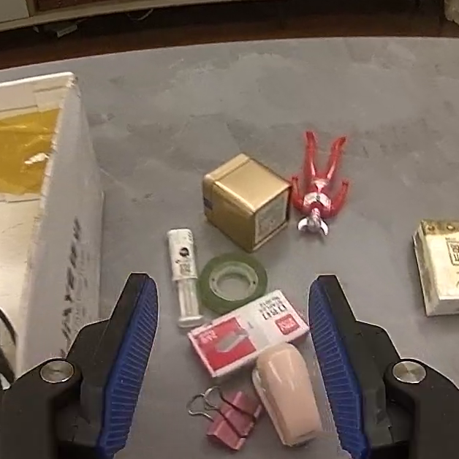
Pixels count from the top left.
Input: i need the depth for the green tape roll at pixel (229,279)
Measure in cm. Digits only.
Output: 31.9
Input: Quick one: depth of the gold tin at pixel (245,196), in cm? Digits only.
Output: 31.8
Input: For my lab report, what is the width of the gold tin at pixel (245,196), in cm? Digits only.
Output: 7.0
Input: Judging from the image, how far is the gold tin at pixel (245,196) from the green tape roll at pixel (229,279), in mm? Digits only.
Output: 61
